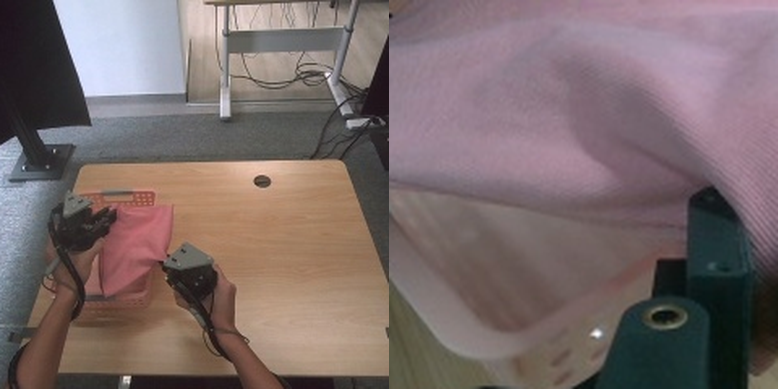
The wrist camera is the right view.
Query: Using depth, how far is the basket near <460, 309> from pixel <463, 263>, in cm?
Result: About 12.0 centimeters, straight-line.
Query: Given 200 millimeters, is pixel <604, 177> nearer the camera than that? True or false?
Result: True.
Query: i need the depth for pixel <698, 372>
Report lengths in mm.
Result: The depth is 58 millimeters.
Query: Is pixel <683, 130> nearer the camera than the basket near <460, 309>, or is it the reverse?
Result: Looks like pixel <683, 130>.
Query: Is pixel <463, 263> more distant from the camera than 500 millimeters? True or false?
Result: False.
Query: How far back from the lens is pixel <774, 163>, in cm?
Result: About 8.5 centimeters.
